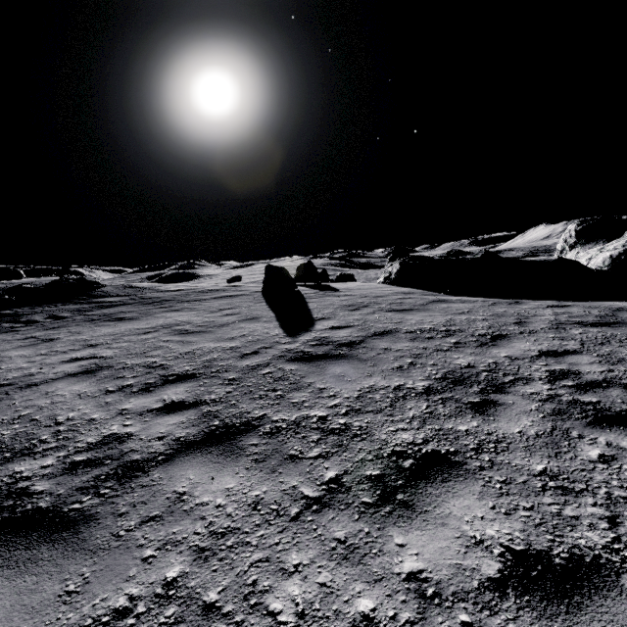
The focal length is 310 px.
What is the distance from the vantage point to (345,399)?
13.5ft

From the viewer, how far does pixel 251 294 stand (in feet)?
46.4

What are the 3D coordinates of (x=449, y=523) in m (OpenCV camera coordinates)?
(0.96, 1.48, 2.21)

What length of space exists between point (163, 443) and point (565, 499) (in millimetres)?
3736

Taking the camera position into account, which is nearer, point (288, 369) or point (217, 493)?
point (217, 493)

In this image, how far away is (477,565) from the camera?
6.28 ft

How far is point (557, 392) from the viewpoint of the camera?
382 centimetres

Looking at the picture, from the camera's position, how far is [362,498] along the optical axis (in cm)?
250

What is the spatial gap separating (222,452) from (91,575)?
1321 mm

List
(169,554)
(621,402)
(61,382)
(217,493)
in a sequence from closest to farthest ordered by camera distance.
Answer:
(169,554) < (217,493) < (621,402) < (61,382)

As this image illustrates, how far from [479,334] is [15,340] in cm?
1240

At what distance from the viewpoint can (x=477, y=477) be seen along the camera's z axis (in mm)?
2604

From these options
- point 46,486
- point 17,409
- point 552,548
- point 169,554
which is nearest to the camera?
point 552,548

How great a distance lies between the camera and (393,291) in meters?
13.3

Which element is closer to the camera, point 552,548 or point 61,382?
point 552,548

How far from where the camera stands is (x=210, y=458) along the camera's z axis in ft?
10.3

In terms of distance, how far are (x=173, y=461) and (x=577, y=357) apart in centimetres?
573

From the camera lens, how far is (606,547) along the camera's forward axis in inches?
76.9

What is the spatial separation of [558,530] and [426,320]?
18.7 feet

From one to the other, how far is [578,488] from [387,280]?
15.5 m

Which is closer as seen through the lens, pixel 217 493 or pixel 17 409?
pixel 217 493

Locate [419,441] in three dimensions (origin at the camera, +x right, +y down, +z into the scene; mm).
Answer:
(1063, 1278, 3135)

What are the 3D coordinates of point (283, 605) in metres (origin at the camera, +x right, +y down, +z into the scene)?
(-0.17, 1.67, 1.79)
